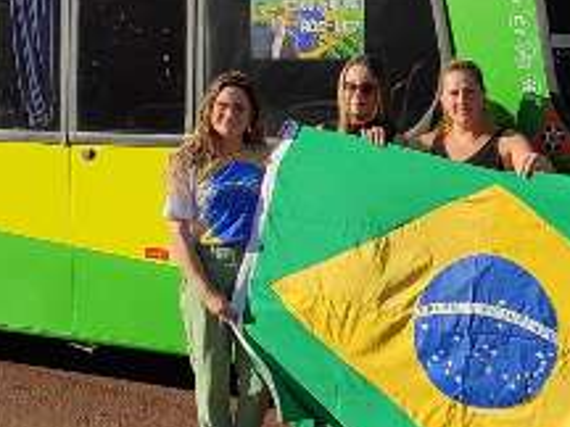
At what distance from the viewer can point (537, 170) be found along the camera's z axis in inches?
190

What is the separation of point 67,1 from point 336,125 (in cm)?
170

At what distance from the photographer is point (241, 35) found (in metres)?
6.05

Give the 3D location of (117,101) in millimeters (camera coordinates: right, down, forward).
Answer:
(-835, -570, 6459)

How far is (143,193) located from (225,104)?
1420 millimetres

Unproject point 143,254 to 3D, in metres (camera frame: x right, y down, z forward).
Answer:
(-0.69, 0.20, 6.40)

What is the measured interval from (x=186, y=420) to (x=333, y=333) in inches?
71.9

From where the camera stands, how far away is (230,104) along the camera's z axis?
16.6 ft

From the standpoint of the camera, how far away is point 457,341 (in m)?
4.91

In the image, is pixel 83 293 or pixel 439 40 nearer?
pixel 439 40

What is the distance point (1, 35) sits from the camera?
6846 mm

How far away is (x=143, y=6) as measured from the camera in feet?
20.8

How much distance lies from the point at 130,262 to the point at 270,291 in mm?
1400

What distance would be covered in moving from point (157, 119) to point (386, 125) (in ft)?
4.82

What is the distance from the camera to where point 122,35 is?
6411 millimetres

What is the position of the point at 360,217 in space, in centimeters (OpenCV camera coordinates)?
(30, 2, 509)

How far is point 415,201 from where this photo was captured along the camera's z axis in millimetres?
4954

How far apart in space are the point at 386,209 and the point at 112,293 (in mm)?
2042

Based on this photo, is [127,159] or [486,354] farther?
[127,159]

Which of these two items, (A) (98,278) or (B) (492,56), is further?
(A) (98,278)

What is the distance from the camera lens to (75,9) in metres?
6.56
